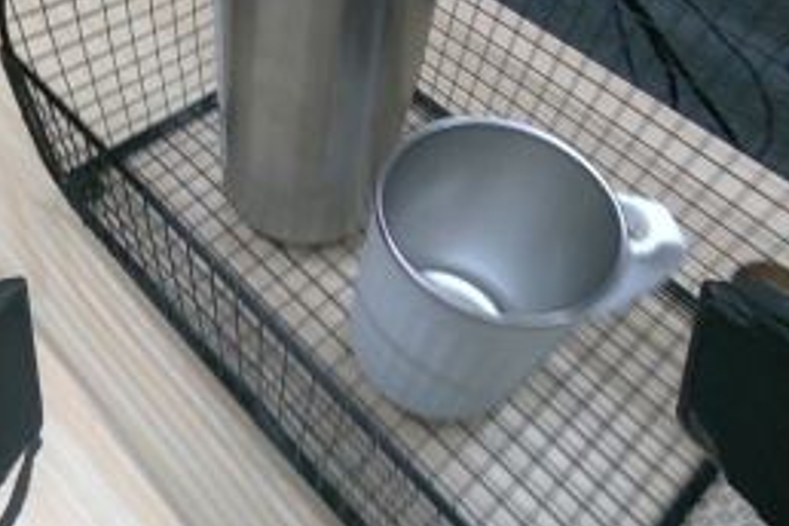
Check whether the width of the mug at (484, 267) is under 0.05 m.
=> no
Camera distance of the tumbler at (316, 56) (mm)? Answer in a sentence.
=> The depth of the tumbler at (316, 56) is 236 mm.
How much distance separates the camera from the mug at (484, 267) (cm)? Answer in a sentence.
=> Relative to the camera, the mug at (484, 267) sits at a depth of 32 cm.
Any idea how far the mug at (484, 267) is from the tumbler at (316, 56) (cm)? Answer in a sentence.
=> The distance from the mug at (484, 267) to the tumbler at (316, 56) is 14 cm.
